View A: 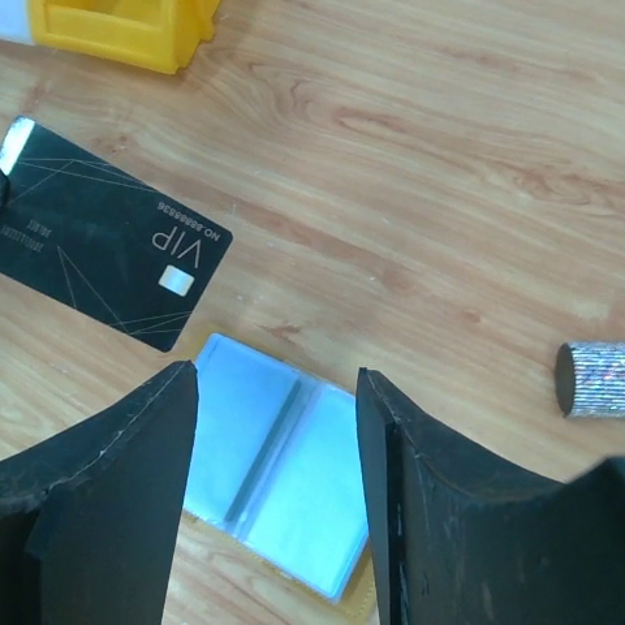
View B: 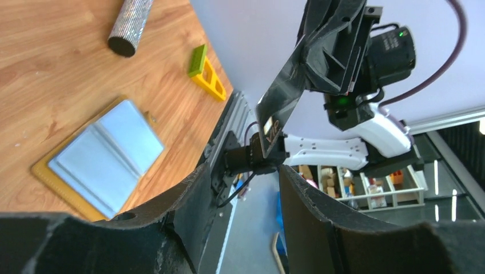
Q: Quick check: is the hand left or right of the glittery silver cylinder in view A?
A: Left
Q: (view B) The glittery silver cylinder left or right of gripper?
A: Left
